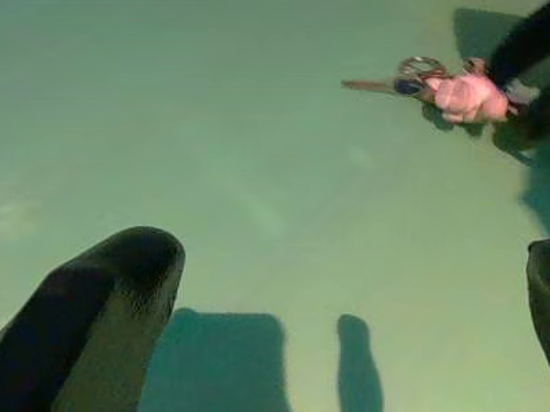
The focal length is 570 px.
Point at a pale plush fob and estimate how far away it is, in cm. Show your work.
Pixel: (467, 100)
Endpoints: (434, 98), (506, 98)
Span in the image = 506 - 434 = 72 px
Physical span: about 3.7 cm
Distance from the camera = focal length * physical span / span in the image = 570 * 3.7 / 72 = 29.3 cm
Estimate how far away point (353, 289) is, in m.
0.259
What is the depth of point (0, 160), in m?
0.276
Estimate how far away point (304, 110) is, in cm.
31.1
